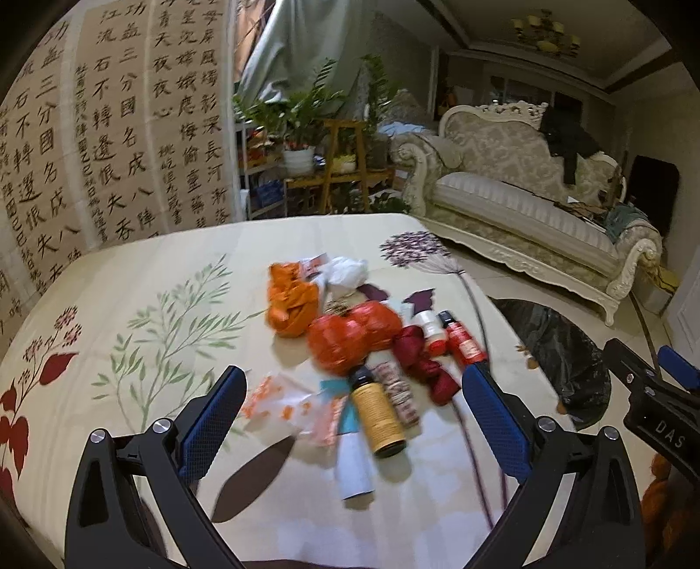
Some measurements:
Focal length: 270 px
Input: checking depth order, the floral tablecloth @ 131,306 or the red bag @ 350,335 nearer the camera?
Output: red bag
Input: checking depth order, the point at 516,248 or the checked roll @ 400,391 nearer the camera?
Output: checked roll @ 400,391
Input: checking depth order, the point at 417,217 or the yellow bottle @ 378,409 nearer the camera?
Output: yellow bottle @ 378,409
Input: checking depth order, the point at 178,116 or the point at 436,205 nearer the camera?
Output: point at 178,116
Input: checking depth order, the point at 157,144 or the point at 294,191 nearer the camera?
Output: point at 157,144
